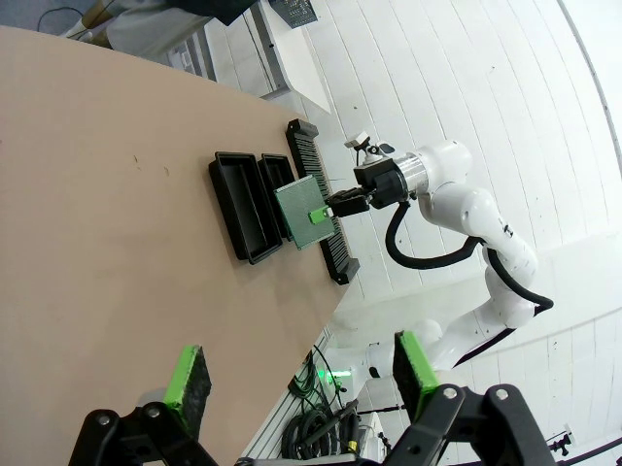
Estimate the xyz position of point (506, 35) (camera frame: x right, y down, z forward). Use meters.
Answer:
(1.217, -1.258, 1.686)

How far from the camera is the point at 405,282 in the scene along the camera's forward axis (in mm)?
2101

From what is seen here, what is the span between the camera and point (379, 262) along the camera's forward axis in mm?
2138

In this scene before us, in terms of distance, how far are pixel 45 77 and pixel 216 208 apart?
33.1cm

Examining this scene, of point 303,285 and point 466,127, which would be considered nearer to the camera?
point 303,285

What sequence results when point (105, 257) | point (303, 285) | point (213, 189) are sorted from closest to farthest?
point (105, 257) → point (213, 189) → point (303, 285)

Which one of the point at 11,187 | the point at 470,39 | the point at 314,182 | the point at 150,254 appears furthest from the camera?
the point at 470,39

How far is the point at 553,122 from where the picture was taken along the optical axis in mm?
1692

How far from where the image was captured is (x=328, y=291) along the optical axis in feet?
3.002

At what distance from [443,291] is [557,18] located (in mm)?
1966

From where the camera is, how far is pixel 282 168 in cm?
80.3

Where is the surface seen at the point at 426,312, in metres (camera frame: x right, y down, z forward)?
(0.715, 0.460, 2.071)

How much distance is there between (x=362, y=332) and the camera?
222.2 centimetres

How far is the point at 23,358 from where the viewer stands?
0.207 metres

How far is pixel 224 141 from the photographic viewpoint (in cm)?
62.3

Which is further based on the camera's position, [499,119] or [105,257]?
[499,119]

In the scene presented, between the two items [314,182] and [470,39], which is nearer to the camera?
[314,182]

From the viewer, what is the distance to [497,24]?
169.2 cm

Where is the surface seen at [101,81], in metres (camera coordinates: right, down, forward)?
(-0.264, -0.198, 0.358)

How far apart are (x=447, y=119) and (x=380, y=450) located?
1.783 meters

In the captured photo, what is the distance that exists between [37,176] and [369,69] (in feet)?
6.921

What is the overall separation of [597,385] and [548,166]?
5.291 feet

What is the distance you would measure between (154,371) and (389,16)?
2.316 meters
